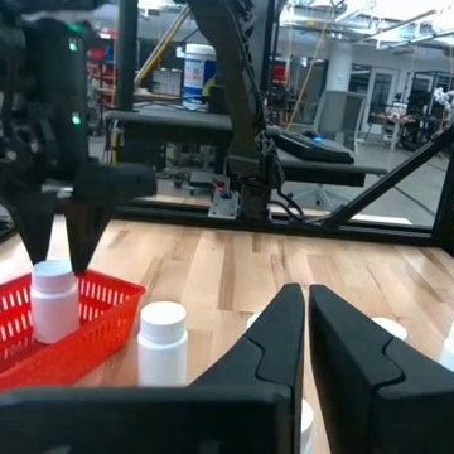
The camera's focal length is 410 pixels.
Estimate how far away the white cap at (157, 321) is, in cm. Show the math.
Actual size ≈ 3.4 cm
Edges: (142, 320), (184, 324)
Size in pixels = √((184 - 142)² + (324 - 320)²) = 42 px
Depth = focal length × actual size / size in pixels = 410 × 3.4 / 42 = 33.2 cm
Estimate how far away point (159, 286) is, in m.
0.60
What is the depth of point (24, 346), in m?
0.42
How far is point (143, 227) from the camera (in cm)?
78.7
